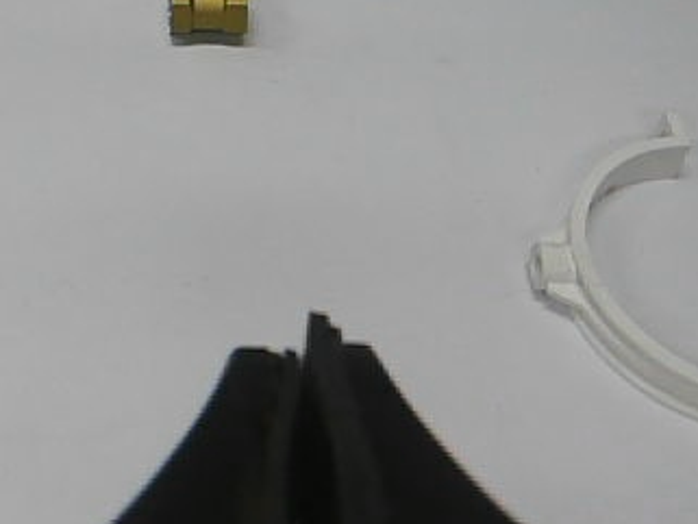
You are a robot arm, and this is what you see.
The spot at pixel <479, 133> is at a depth of 18 inches.
Along the camera's viewing axis, the spot at pixel <14, 11> is 18 inches out.
Looking through the camera, the spot at pixel <644, 157> is about 17 inches away.
From where the picture was taken, the spot at pixel <22, 96> is about 17 inches away.
From the viewpoint of this photo, the spot at pixel <518, 240> is 16 inches away.
The spot at pixel <453, 307> is at a depth of 16 inches.
